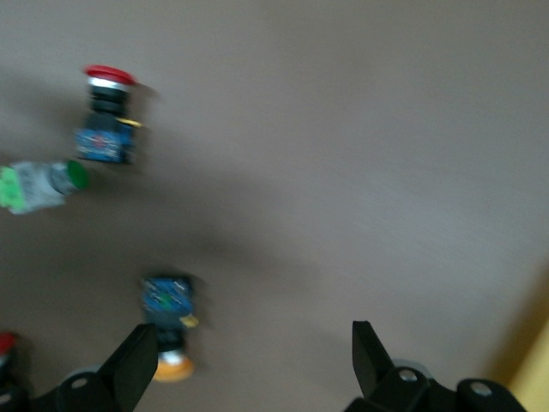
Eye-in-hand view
(1) Please estimate how far the spot at pixel (29, 111) lies from the spot at pixel (374, 175). Report lengths in millimetres. Format: JSON
Solution: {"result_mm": 313}
(2) What's the camera's distance to the spot at pixel (374, 175), in millimetres? Format: JSON
Solution: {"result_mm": 284}
(3) So how far away from us is the spot at pixel (448, 372) in this picture, in millimetres? Format: JSON
Solution: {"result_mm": 283}
